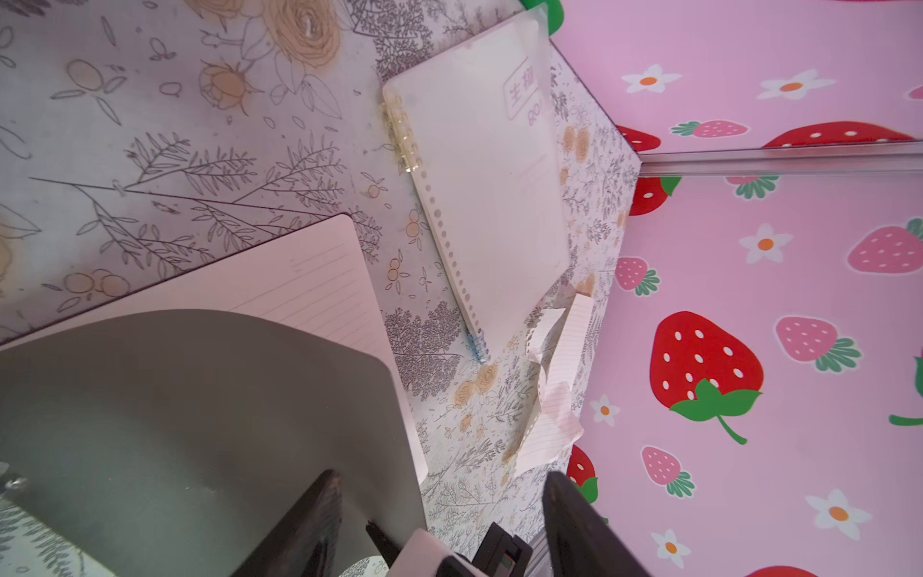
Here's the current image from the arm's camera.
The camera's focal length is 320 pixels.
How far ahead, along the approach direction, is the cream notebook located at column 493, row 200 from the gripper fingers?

0.233m

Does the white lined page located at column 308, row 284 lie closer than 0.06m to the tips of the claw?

no

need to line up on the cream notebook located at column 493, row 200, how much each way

right 0.039m and up 0.031m

